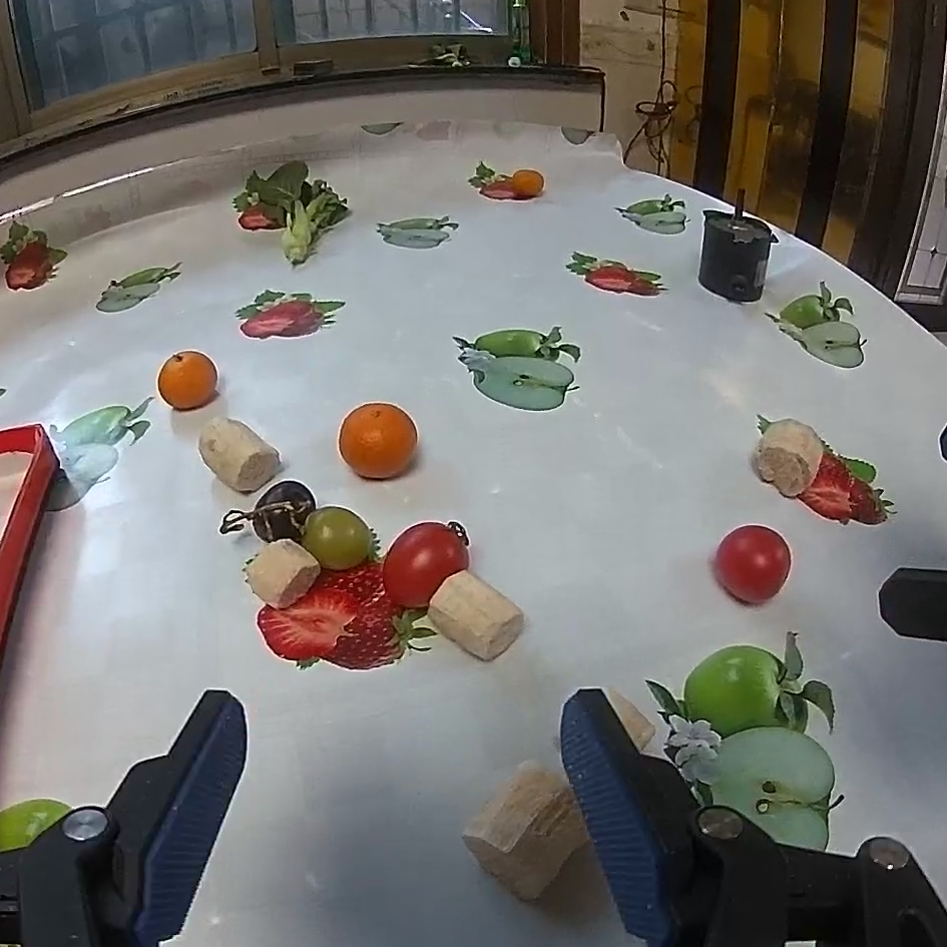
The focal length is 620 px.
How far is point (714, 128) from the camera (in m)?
1.133
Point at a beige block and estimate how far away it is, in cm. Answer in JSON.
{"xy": [530, 828], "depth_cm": 15.5}
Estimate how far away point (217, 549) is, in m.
0.269
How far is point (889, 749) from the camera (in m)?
0.176
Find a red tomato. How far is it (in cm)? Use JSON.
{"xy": [753, 556], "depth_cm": 21.8}
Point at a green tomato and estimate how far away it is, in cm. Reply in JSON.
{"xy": [335, 538], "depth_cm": 24.4}
